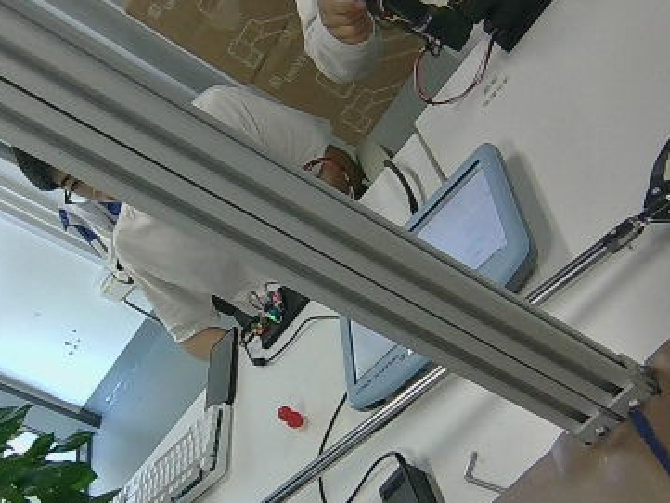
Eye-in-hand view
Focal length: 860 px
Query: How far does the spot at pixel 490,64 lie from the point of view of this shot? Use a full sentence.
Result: Measured from the camera, the spot at pixel 490,64 is 1176 mm away.
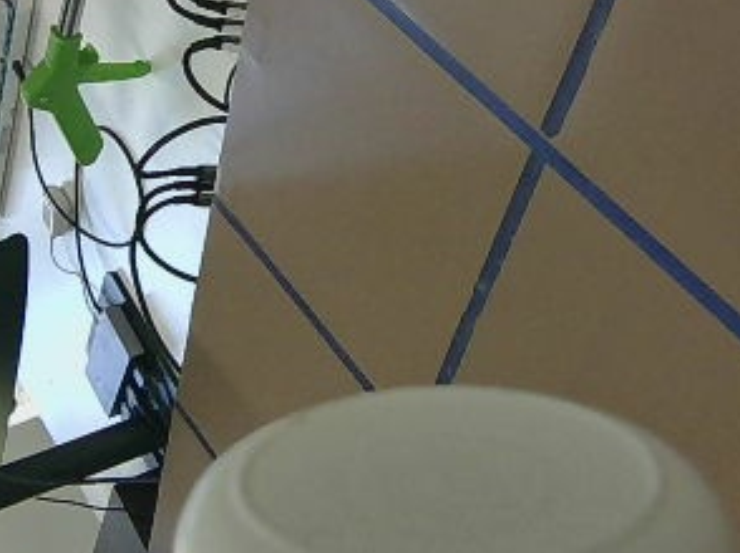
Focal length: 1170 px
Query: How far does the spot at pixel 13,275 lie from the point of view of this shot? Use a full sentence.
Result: Measured from the camera, the spot at pixel 13,275 is 1014 mm away.
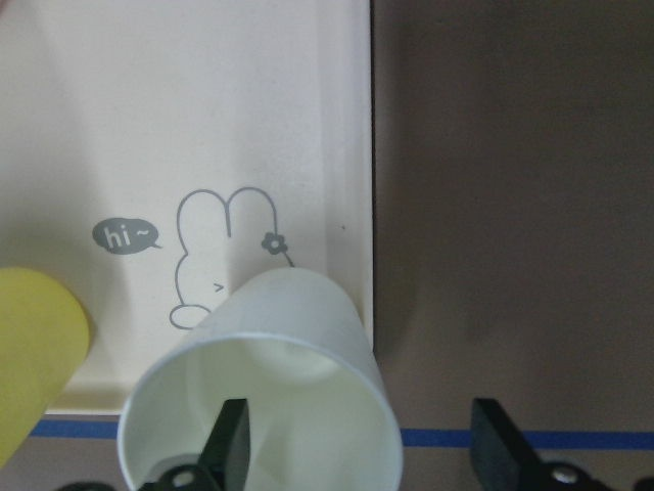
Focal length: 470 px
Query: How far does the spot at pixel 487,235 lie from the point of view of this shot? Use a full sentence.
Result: Measured from the camera, the spot at pixel 487,235 is 192 mm away.
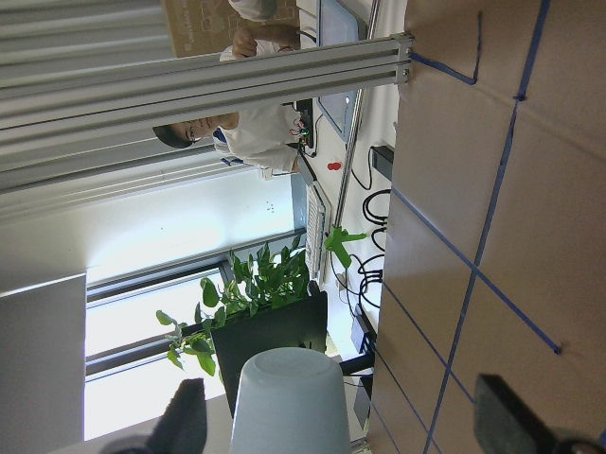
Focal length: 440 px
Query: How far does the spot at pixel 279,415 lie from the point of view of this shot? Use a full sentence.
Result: Measured from the camera, the spot at pixel 279,415 is 223 mm away.
